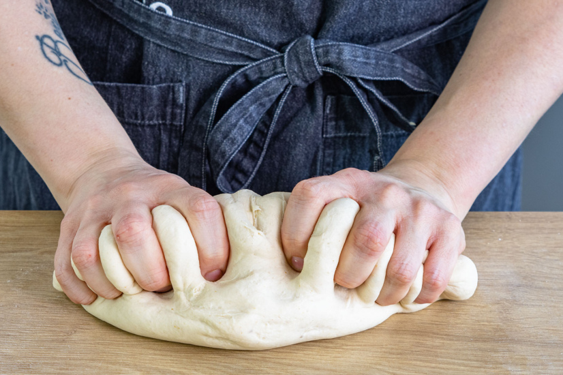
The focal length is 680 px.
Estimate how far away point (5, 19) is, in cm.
48.7
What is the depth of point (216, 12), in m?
0.55
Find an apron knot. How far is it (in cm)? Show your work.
Pixel: (302, 62)
Endpoints: (301, 36), (302, 87)
Apparent size = √((302 - 301)² + (87 - 36)²) = 51 px
True size ≈ 4.1 cm
Distance = focal length · true size / apparent size = 680 · 4.1 / 51 = 54.7 cm
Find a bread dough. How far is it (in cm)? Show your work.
Pixel: (257, 281)
Endpoints: (56, 285), (476, 278)
Apparent size = √((476 - 56)² + (285 - 278)²) = 420 px
True size ≈ 26.6 cm
Distance = focal length · true size / apparent size = 680 · 26.6 / 420 = 43.1 cm
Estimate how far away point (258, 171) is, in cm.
59.2
